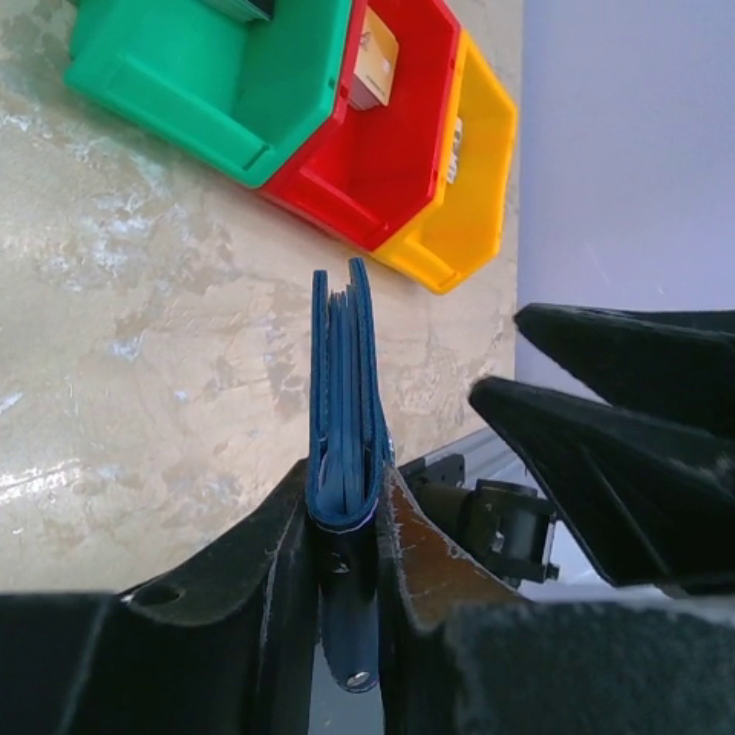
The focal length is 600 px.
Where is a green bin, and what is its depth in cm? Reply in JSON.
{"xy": [233, 91], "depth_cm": 37.2}
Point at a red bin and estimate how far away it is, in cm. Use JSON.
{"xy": [362, 176], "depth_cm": 46.6}
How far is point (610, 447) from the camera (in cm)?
17.2
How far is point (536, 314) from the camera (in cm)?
21.0
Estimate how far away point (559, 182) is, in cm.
74.5
